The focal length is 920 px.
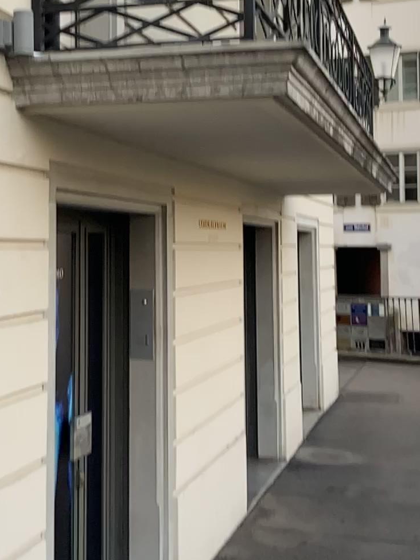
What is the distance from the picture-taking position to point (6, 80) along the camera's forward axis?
3201 millimetres

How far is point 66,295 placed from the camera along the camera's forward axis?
15.8 feet

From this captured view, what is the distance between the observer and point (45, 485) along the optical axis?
3.48 m

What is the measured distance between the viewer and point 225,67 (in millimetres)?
3062

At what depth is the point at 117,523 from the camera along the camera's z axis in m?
5.04

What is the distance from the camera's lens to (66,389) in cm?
481

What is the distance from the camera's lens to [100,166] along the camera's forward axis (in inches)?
165

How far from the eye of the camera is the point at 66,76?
10.3ft
